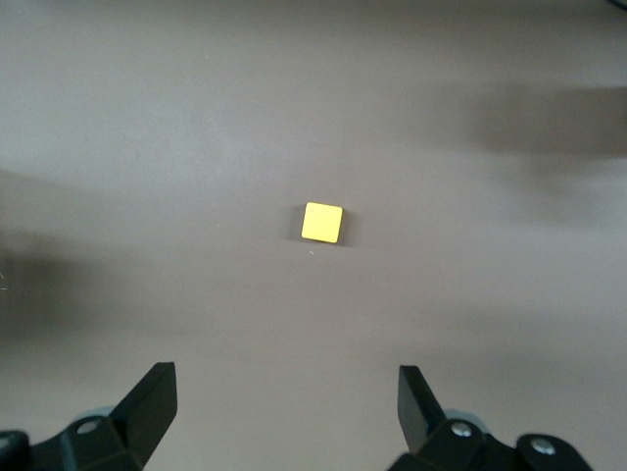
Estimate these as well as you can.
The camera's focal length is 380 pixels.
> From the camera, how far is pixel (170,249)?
59.4 cm
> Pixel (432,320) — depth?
56.8 cm
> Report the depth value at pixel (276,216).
57.6 cm
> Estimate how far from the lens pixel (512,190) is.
54.4 cm
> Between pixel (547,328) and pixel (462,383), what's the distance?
14.8 cm
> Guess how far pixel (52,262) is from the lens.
61.2 cm
